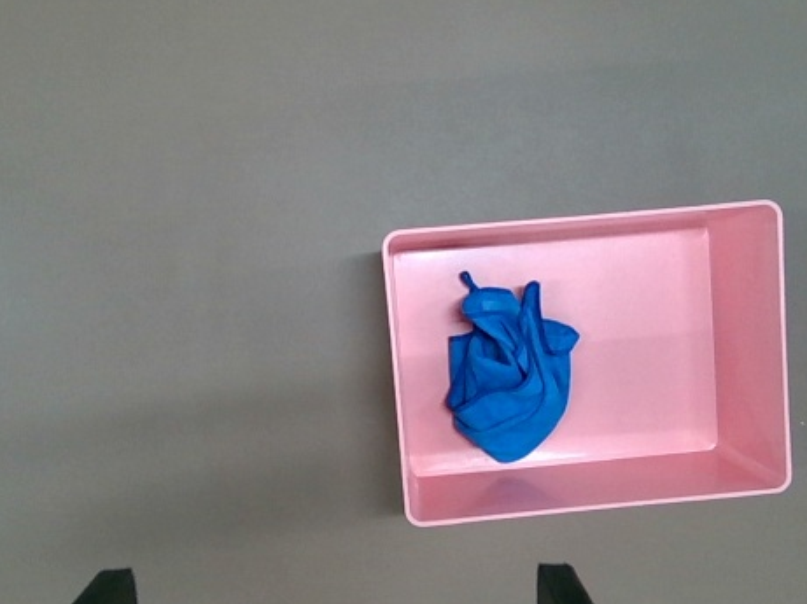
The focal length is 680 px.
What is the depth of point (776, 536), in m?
0.66
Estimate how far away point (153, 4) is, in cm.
60.8
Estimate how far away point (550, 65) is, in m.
0.62
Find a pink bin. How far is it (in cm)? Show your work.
Position in the image: (667, 293)
Edges: (395, 379), (784, 347)
Size in pixels = √((784 − 395)² + (379 − 347)²) = 390 px
True size ≈ 33.3 cm
Depth = focal length × true size ÷ size in pixels = 680 × 33.3 ÷ 390 = 58.1 cm
